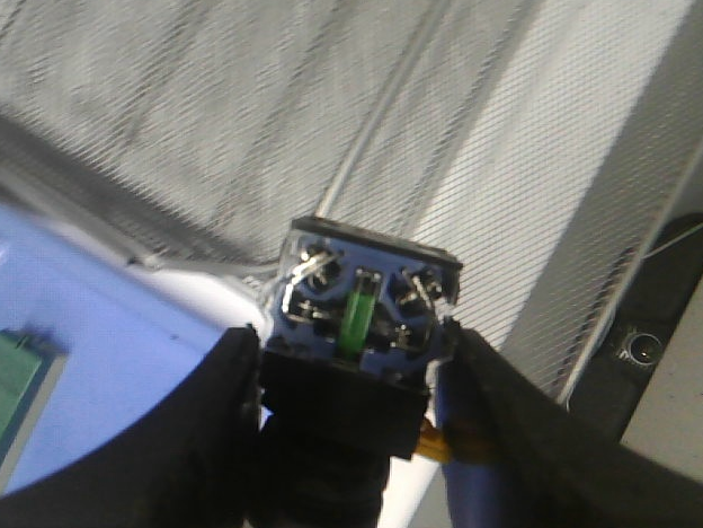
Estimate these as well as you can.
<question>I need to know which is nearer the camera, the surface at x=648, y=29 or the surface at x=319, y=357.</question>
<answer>surface at x=319, y=357</answer>
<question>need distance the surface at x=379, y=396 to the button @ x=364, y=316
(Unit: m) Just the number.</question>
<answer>0.015</answer>
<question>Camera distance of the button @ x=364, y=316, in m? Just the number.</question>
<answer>0.106</answer>
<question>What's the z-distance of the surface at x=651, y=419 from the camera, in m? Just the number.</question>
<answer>0.799</answer>
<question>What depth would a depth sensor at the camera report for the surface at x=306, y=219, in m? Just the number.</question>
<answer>0.115</answer>
